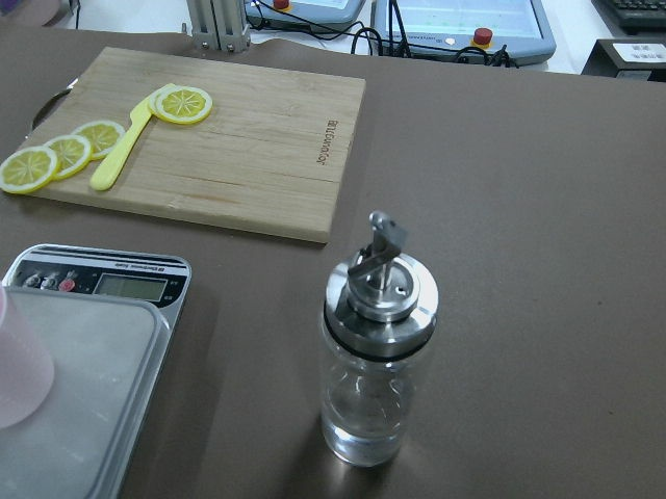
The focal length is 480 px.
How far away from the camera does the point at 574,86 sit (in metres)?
0.59

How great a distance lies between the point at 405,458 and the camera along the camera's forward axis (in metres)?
0.33

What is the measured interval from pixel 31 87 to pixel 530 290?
584mm

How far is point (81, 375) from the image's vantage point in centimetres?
32.0

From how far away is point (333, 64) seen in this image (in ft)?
2.00

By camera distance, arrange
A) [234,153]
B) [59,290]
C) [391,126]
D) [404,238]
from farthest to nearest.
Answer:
[391,126] > [234,153] > [59,290] > [404,238]

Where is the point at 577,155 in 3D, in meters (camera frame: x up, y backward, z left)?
(0.100, -0.518, -0.261)

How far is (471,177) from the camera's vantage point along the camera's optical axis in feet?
1.63

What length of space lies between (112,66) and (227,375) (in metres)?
0.43

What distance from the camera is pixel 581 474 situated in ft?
1.07

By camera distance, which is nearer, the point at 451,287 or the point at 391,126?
the point at 451,287

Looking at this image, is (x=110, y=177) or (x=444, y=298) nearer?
(x=444, y=298)

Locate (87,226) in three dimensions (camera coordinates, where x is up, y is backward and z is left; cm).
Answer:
(2.0, -44.3, 22.7)

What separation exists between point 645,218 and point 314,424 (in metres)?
0.37

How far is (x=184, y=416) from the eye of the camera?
1.130 feet

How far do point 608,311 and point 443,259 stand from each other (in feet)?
0.46

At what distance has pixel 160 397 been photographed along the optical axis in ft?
1.16

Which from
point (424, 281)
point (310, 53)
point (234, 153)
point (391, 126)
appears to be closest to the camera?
point (424, 281)

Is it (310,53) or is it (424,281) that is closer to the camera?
(424,281)

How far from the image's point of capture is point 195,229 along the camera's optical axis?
448 mm

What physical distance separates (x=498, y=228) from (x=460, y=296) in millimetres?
90

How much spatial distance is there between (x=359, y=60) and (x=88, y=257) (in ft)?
1.33

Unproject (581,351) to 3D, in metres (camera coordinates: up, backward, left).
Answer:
(-0.082, -0.379, -0.195)
